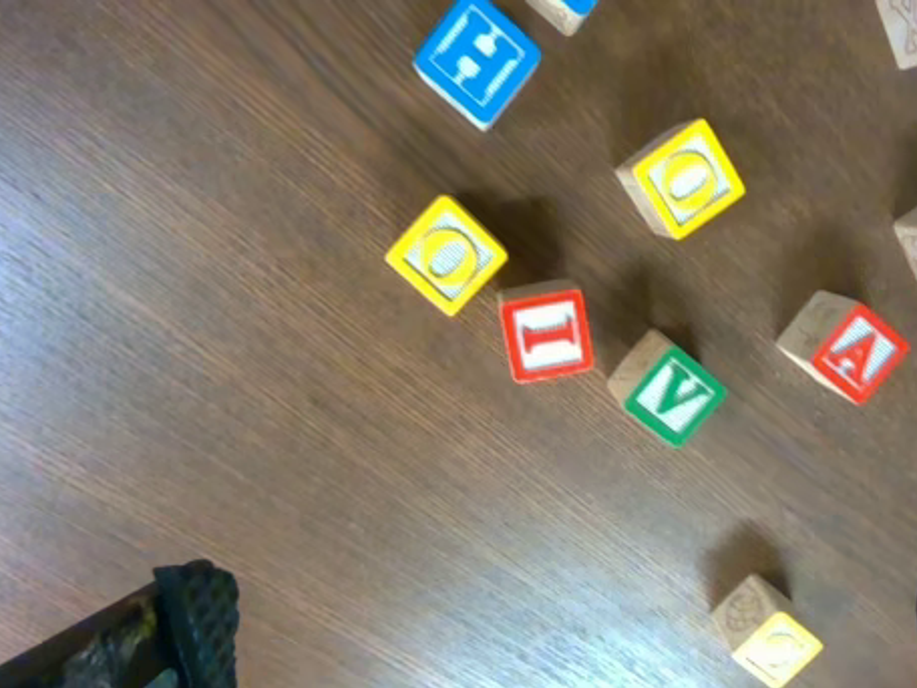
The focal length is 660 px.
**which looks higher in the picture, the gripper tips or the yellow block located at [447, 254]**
the yellow block located at [447, 254]

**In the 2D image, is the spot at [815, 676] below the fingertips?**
yes

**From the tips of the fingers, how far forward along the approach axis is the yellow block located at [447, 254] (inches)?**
5.7 in

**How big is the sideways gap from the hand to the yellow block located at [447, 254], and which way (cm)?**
3.7 cm to the left

